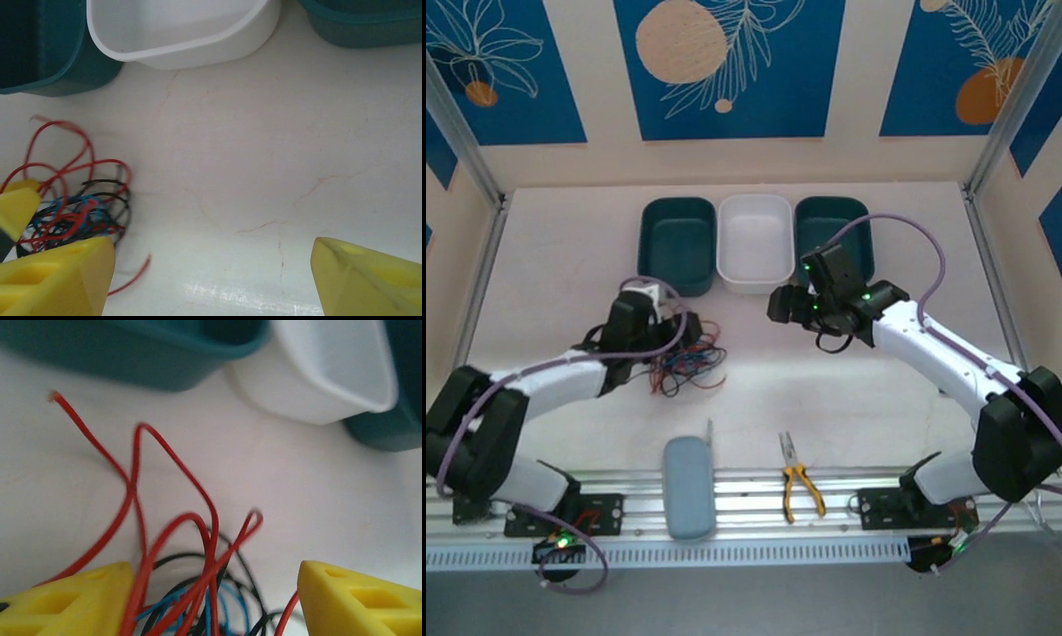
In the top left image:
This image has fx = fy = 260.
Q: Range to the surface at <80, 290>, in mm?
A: 72 mm, roughly.
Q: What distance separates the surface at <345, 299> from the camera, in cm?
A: Its depth is about 7.2 cm.
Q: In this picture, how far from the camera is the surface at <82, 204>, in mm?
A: That's 278 mm.
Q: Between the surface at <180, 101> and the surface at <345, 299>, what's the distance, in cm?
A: Best guess: 21.6 cm.
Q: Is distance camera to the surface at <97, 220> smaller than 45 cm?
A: Yes
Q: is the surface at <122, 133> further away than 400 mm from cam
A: No
